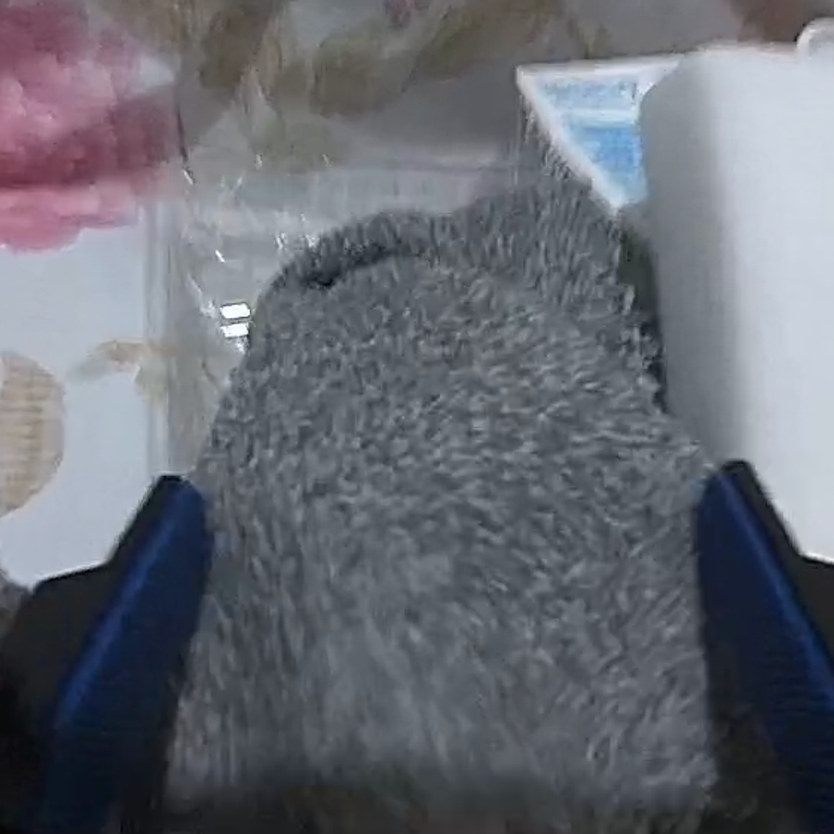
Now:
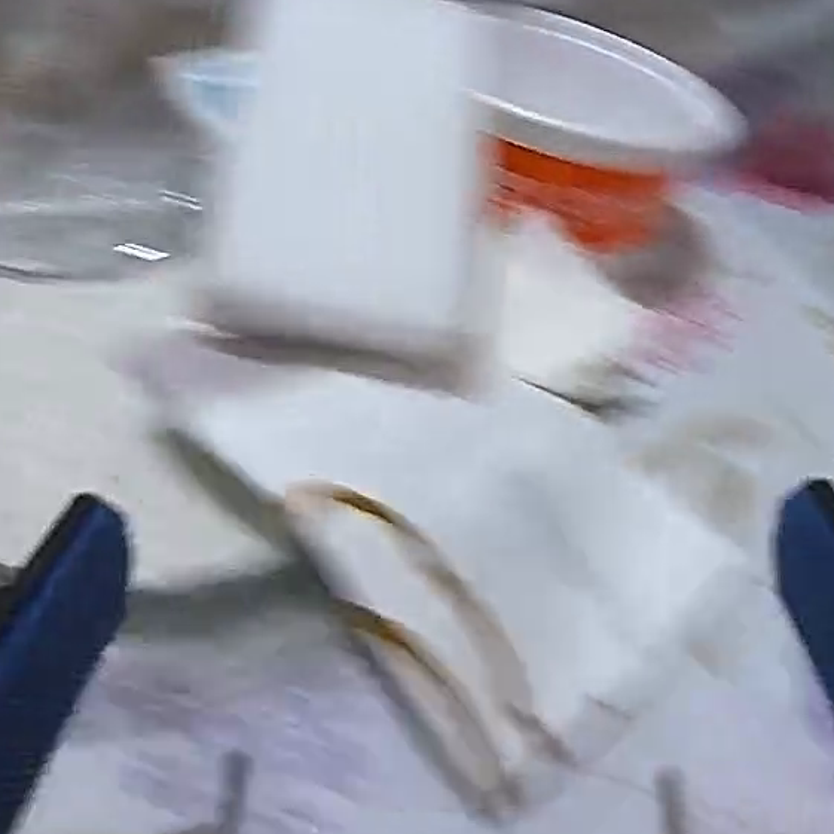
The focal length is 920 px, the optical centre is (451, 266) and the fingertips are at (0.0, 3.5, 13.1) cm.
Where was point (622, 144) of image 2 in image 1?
out of view
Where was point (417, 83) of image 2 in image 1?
out of view
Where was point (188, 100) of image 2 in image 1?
[557, 140]
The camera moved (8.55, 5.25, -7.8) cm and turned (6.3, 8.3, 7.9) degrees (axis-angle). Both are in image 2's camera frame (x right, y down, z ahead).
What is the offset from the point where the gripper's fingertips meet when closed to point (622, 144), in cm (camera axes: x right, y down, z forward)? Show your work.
Match in image 1: out of view, so can't triangulate
Depth ≈ 30.5 cm
Right of the camera = (x - centre x) × depth / focal length = (622 - 451) × 30.5 / 920 = 5.7 cm
Down from the camera = (y - centre y) × depth / focal length = (144 - 266) × 30.5 / 920 = -4.0 cm
From the fingertips = (right, down, depth) - fingertips = (5.7, -4.0, 30.5) - (0.0, 3.5, 13.1) = (5.7, -7.5, 17.4) cm
Is that point where the fingertips would close? no
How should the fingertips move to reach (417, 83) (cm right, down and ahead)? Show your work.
Match in image 1: out of view, so can't triangulate
Depth ≈ 24.6 cm
Right of the camera = (x - centre x) × depth / focal length = (417 - 451) × 24.6 / 920 = -0.9 cm
Down from the camera = (y - centre y) × depth / focal length = (83 - 266) × 24.6 / 920 = -4.9 cm
From the fingertips = (right, down, depth) - fingertips = (-0.9, -4.9, 24.6) - (0.0, 3.5, 13.1) = (-0.9, -8.4, 11.5) cm
Is that point where the fingertips would close? no
